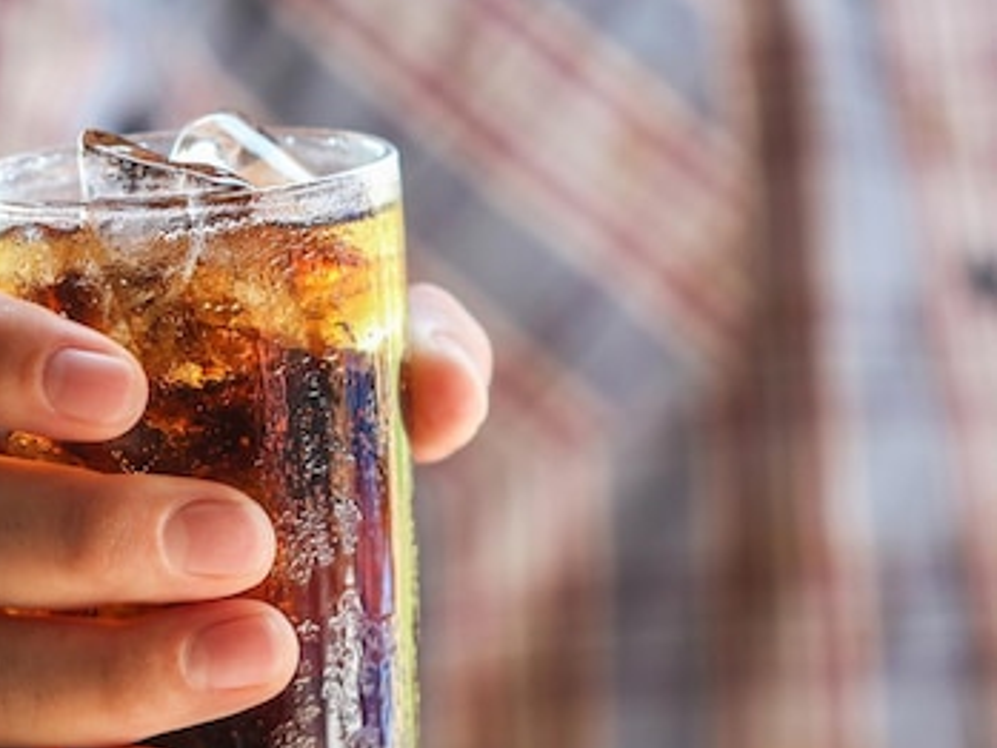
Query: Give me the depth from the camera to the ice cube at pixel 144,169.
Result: approximately 55.5 cm
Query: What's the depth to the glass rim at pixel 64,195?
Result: approximately 59.1 cm
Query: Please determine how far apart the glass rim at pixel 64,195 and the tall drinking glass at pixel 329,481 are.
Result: approximately 6.4 cm
